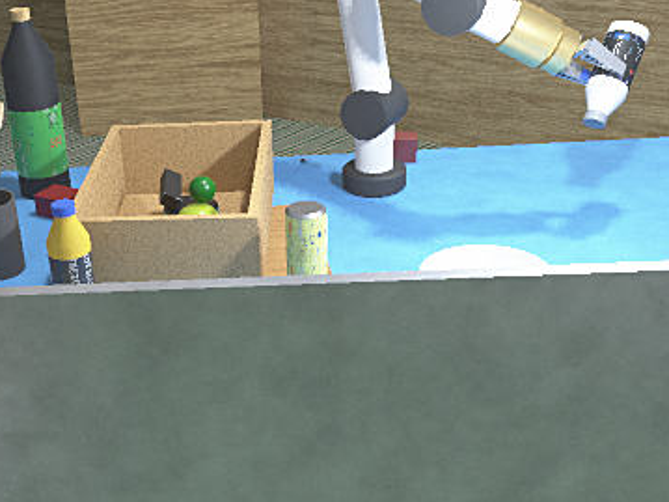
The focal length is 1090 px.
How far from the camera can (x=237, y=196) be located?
177.8 centimetres

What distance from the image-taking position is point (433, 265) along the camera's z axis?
1.487 metres

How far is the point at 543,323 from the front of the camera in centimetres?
115.7

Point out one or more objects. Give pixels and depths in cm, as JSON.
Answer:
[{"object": "can", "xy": [306, 237], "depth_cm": 139.6}, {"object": "bottle", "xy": [610, 83], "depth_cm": 154.0}]

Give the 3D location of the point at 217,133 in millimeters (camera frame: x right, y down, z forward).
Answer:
(-188, -190, 1753)

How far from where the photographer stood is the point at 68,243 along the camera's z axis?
135.7 centimetres

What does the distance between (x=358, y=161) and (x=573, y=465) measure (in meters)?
0.694

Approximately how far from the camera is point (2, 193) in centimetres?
154.3

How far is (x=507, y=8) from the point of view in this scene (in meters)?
1.503

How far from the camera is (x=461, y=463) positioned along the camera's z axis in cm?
123.0

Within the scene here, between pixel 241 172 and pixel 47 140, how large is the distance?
32.4 centimetres

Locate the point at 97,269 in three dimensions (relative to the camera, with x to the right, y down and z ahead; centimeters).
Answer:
(-31.9, 2.4, 144.9)

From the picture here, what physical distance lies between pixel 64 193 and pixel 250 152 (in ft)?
1.013

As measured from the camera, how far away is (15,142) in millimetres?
1760

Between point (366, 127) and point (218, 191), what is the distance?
10.40 inches
